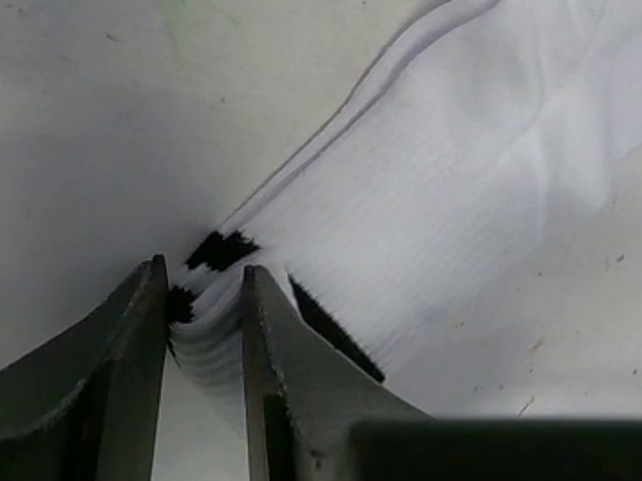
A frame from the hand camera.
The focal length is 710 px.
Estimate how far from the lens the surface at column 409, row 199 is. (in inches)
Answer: About 6.8 inches from the camera.
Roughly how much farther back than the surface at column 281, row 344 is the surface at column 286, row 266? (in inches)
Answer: Approximately 2.6 inches.
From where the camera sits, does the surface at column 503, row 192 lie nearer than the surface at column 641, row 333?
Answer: yes
